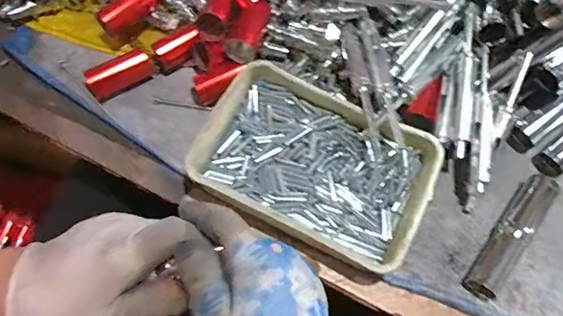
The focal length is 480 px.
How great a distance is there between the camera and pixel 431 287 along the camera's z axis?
0.419 meters

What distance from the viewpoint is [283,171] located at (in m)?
0.441

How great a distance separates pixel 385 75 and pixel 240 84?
0.463ft

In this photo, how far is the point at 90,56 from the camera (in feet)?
1.619

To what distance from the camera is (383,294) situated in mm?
421

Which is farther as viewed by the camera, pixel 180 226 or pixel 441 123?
pixel 441 123

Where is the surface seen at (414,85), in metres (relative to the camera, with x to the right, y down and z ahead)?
(0.125, -0.068, 0.451)

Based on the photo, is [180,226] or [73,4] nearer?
[180,226]

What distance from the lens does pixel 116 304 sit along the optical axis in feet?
0.957

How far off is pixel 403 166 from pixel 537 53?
0.565 feet

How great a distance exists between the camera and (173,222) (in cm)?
31.0

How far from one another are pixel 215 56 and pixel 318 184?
159mm

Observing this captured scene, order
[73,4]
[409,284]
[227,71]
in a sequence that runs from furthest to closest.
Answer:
[73,4], [227,71], [409,284]

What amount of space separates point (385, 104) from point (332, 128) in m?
0.054

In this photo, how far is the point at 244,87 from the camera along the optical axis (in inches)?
17.83

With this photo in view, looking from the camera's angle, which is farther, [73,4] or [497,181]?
[73,4]

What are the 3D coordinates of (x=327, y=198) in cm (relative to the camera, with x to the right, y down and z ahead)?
(4.1, 3.7, 43.4)

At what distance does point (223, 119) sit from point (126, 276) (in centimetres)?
18.6

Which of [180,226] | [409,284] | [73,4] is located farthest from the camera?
[73,4]

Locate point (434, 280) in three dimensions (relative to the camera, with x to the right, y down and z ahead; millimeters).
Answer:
(134, 107, 420)

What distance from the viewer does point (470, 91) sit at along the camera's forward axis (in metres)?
0.453

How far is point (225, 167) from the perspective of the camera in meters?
0.442

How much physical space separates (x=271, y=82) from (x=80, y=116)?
0.191m
